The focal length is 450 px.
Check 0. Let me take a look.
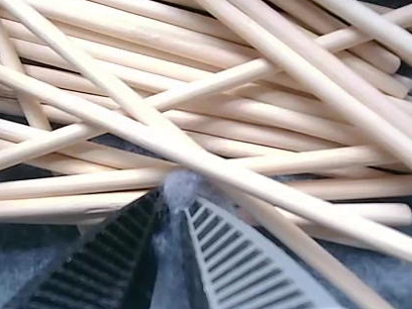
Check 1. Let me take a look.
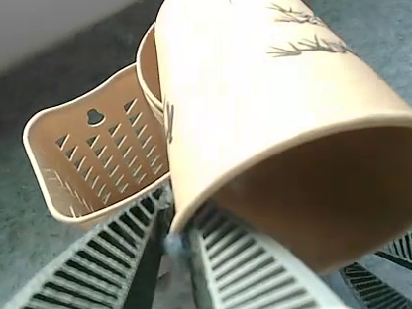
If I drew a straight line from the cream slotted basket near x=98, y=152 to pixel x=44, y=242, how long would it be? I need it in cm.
12.3
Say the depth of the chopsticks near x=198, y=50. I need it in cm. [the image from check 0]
13.1
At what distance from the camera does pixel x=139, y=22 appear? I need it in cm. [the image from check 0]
13.3
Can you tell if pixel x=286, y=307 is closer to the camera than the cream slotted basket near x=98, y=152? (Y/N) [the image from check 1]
Y
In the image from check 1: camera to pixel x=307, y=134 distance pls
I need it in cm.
9.5
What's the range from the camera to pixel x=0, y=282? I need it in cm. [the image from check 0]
14.3
